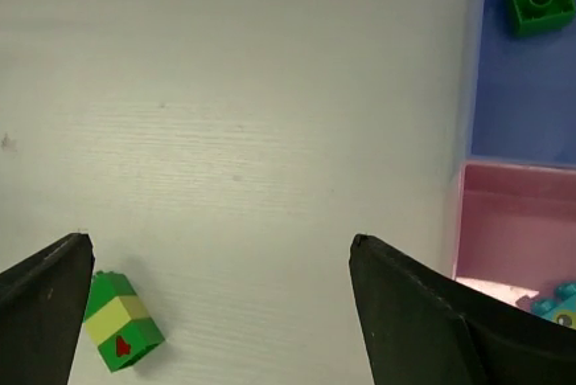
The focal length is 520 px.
Q: I'm about to grab the green brick at pixel (139, 334). How wide is it? In centimetres, please. Return JSON.
A: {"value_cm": 2.2}
